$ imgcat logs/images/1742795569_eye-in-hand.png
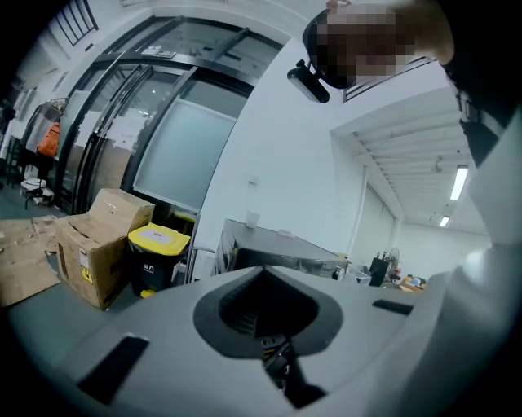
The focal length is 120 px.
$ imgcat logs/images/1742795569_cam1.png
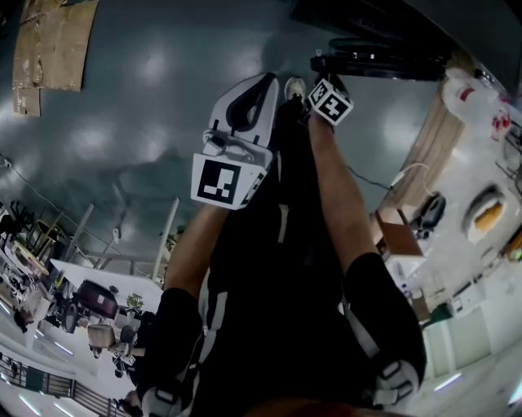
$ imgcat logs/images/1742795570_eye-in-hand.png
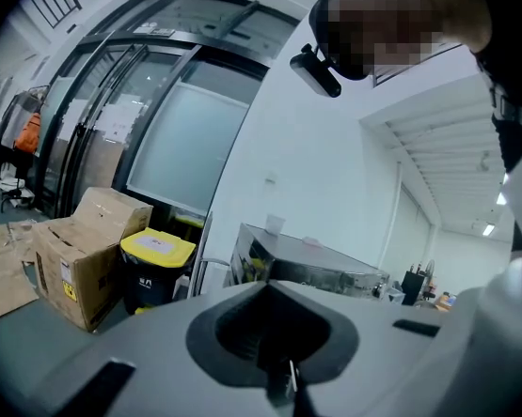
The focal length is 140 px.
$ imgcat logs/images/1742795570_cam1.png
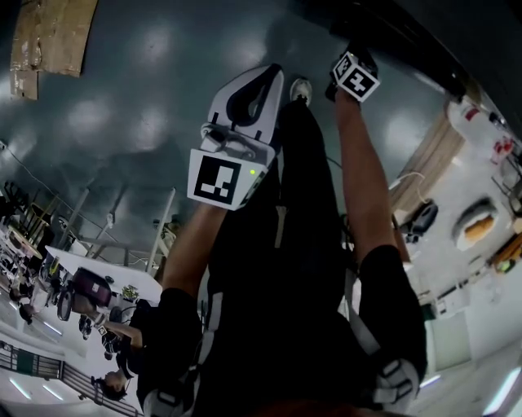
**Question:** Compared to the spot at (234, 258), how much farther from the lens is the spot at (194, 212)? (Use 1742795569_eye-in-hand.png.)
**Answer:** 0.92 m

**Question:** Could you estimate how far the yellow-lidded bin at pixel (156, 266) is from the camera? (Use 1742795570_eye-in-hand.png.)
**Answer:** 0.58 m

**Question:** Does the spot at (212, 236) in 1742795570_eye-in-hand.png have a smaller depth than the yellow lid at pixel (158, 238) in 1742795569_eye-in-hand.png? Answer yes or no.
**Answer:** no

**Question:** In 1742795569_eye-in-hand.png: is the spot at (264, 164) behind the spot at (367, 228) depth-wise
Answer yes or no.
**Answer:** no

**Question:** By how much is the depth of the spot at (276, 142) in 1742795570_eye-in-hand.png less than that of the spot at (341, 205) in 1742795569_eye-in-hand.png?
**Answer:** 0.53 m

